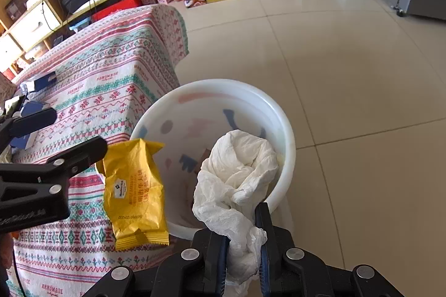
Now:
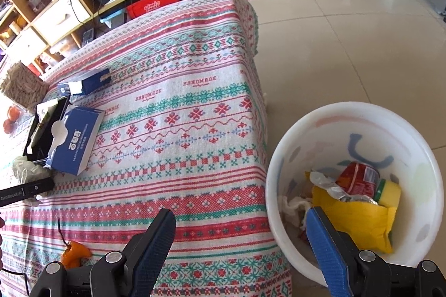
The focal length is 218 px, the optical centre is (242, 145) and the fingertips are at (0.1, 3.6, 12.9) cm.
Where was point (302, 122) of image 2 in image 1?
[165, 99]
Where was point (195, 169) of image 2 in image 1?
[90, 138]
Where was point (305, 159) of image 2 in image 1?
[190, 135]
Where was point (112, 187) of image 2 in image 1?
[45, 155]
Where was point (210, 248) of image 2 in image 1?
[89, 192]
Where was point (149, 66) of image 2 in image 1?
[80, 67]
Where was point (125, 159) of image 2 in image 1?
[54, 135]
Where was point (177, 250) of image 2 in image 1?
[70, 193]
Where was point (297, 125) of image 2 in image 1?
[160, 101]
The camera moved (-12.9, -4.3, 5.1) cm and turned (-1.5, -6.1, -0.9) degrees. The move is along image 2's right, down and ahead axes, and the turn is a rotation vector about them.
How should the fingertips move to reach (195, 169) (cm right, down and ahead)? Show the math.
In image 1: (90, 138)
Lens distortion: too large to triangulate
Estimated depth ≈ 20.4 cm
Right of the camera = (x - centre x) × depth / focal length = (195 - 242) × 20.4 / 218 = -4.4 cm
Down from the camera = (y - centre y) × depth / focal length = (169 - 145) × 20.4 / 218 = 2.2 cm
From the fingertips = (right, down, depth) - fingertips = (-4.4, 2.2, 20.4) - (0.1, 3.6, 12.9) = (-4.5, -1.4, 7.5) cm
Is that point where the fingertips would close? no
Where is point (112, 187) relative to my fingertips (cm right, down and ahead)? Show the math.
In image 1: (45, 155)
Lens distortion: too large to triangulate
Estimated depth ≈ 21.2 cm
Right of the camera ≈ -14.7 cm
Down from the camera ≈ 4.7 cm
From the fingertips = (right, down, depth) - fingertips = (-14.7, 4.7, 21.2) - (0.1, 3.6, 12.9) = (-14.8, 1.1, 8.3) cm
Is that point where the fingertips would close? no
